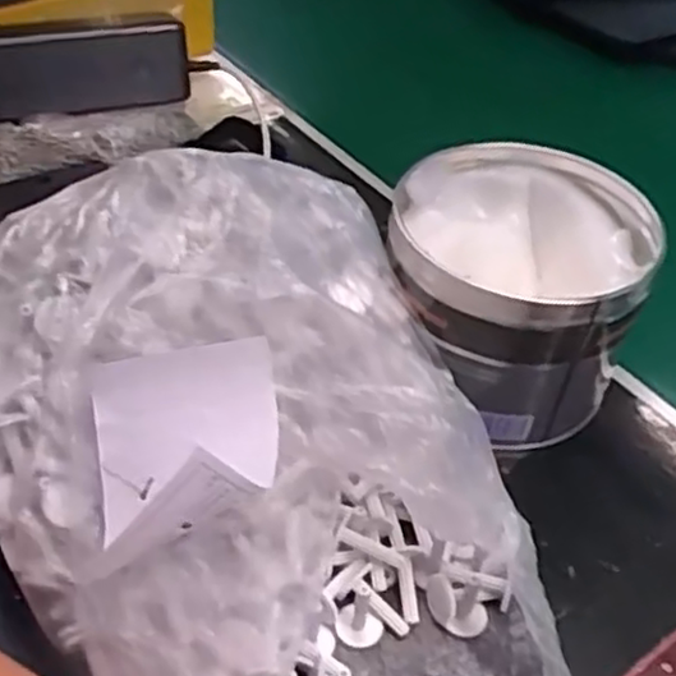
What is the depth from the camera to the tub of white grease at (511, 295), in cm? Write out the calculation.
Edges: (522, 142), (522, 451)
Real size across the line of sight ~ 16.1 cm
Size in pixels = 451 - 142 = 309 px
Focal length ~ 850 px
Distance from the camera = focal length * real size / size in pixels = 850 * 16.1 / 309 = 44.3 cm
